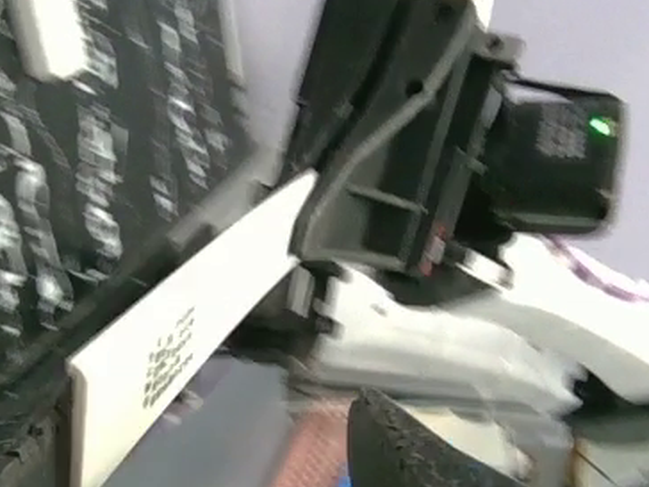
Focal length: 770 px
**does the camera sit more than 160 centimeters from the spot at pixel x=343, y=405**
No.

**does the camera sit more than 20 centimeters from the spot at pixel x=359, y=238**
Yes.

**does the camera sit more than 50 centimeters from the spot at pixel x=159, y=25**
Yes.

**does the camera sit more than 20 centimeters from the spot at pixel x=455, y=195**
Yes.

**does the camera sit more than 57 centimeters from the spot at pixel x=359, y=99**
No.

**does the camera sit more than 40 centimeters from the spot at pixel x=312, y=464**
Yes.

